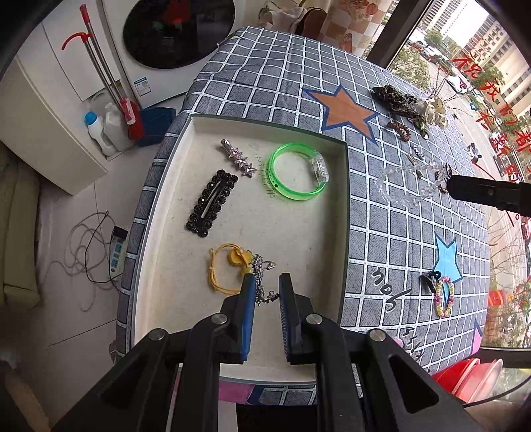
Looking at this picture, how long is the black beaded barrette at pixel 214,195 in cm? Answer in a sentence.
The longest side of the black beaded barrette at pixel 214,195 is approximately 8.0 centimeters.

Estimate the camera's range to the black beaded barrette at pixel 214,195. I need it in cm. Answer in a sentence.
The distance from the camera to the black beaded barrette at pixel 214,195 is 22.7 centimeters.

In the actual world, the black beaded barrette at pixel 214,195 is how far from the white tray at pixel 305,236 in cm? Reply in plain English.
Straight-line distance, the black beaded barrette at pixel 214,195 to the white tray at pixel 305,236: 11.4 centimeters.

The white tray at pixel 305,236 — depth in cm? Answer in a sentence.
Looking through the camera, the white tray at pixel 305,236 is about 23.6 centimeters away.

